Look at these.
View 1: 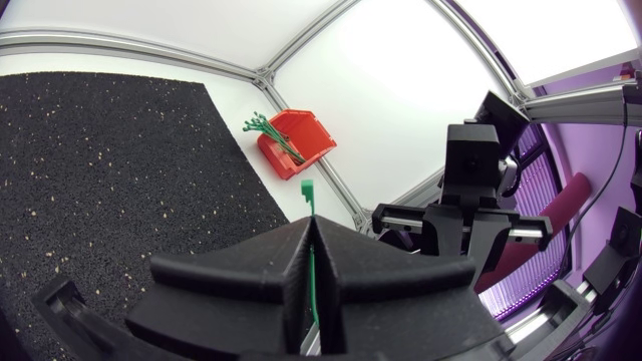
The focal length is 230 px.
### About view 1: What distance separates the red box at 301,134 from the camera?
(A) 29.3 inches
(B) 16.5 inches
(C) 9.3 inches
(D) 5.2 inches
(A)

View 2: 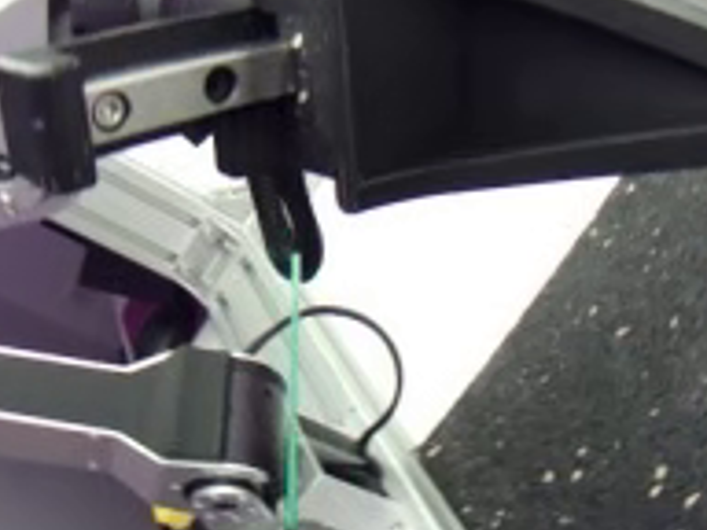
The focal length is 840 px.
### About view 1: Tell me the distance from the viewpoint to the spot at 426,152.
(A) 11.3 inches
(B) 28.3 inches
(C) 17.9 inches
(B)

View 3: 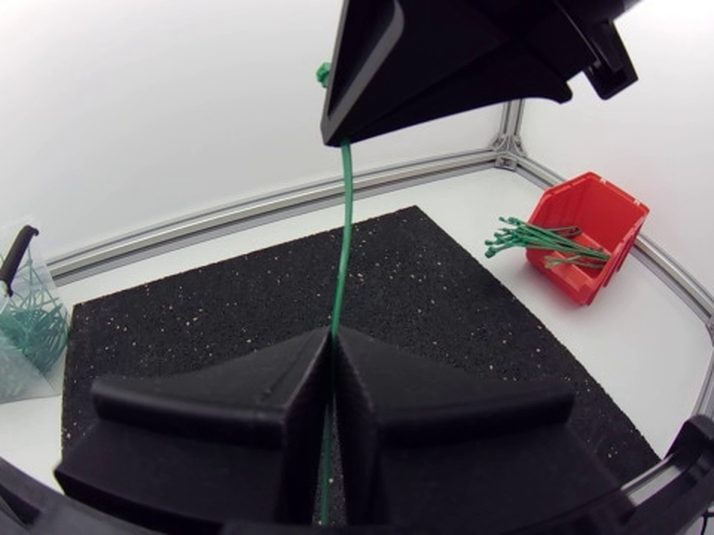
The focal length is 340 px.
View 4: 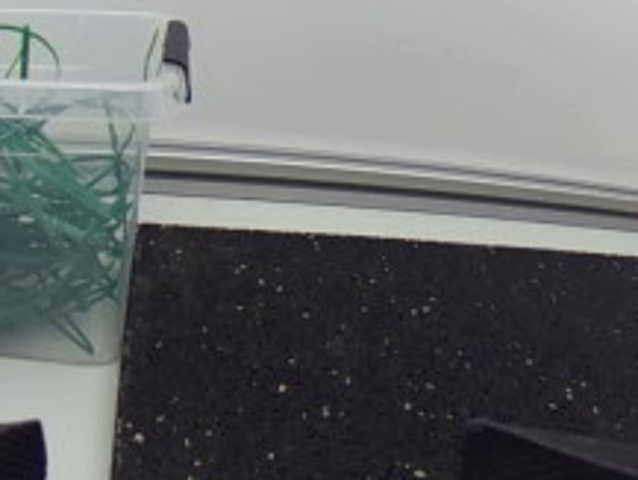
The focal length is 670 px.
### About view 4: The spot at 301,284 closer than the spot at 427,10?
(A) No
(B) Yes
(B)

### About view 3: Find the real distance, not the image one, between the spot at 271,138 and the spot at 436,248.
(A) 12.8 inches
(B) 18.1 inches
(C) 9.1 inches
(A)

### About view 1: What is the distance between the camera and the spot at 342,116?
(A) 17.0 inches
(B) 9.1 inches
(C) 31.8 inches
(C)

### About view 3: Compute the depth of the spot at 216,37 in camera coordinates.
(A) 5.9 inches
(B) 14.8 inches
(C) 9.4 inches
(B)

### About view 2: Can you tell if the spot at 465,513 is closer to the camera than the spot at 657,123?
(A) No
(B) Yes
(A)

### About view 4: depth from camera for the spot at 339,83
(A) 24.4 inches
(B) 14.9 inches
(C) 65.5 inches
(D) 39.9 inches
(A)

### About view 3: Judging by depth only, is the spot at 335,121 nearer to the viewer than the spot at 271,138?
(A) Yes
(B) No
(A)

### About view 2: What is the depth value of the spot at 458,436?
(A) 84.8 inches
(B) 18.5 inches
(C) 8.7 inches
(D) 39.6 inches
(B)

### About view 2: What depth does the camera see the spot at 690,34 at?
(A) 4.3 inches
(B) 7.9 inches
(A)

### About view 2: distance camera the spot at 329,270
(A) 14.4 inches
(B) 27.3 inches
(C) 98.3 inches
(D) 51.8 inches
(B)

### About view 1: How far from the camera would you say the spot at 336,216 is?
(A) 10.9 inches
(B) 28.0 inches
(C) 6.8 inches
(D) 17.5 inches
(B)

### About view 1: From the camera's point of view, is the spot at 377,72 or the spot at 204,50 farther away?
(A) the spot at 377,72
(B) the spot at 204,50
(A)

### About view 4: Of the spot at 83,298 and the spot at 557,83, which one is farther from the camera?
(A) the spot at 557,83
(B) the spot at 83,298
(A)

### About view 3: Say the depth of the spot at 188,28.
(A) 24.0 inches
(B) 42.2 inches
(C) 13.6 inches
(C)

